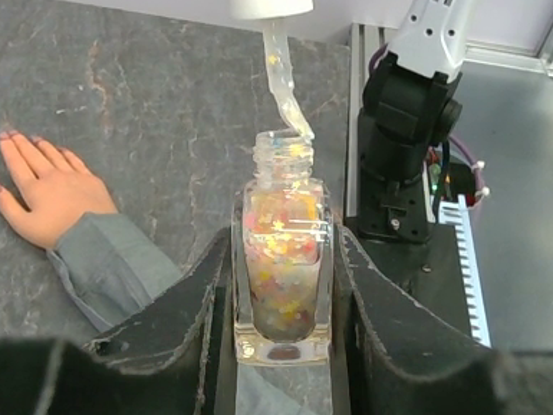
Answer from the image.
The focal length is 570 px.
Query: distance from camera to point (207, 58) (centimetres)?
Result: Looks like 72.7 cm.
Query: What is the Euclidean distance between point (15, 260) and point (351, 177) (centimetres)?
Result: Looks like 33.4 cm.
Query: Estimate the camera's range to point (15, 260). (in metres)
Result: 0.495 m, roughly.
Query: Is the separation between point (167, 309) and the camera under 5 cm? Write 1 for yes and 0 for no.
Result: 0
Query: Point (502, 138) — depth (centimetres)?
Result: About 67.8 cm.
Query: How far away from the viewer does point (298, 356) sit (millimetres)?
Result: It's about 115 mm away.
